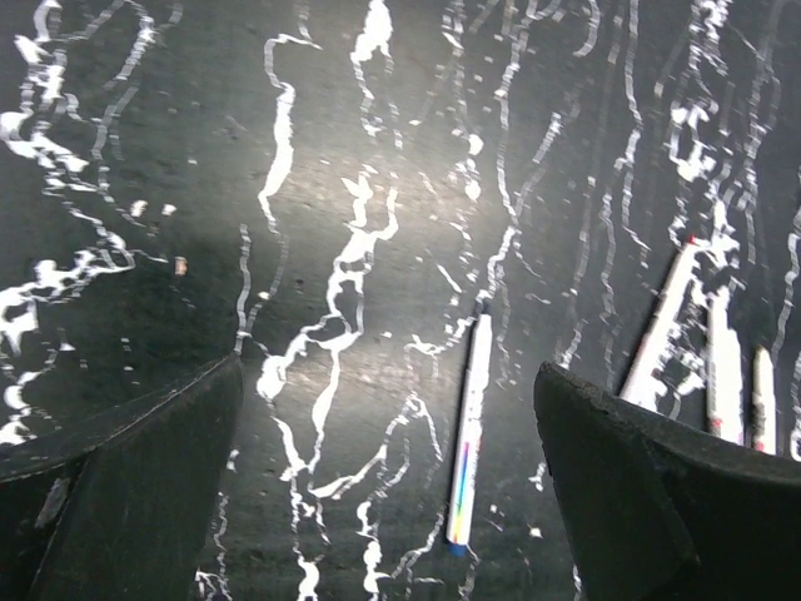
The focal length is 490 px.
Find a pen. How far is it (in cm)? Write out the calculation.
Position in the image: (463, 493)
Edge pixels: (455, 553), (486, 300)
Size in the image = sqrt((486 - 455)^2 + (553 - 300)^2) = 255 px
Actual size ≈ 13.5 cm
Distance = focal length * actual size / size in the image = 490 * 13.5 / 255 = 25.9 cm
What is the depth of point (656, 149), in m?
0.266
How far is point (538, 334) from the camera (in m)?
0.263
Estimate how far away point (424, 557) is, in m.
0.263
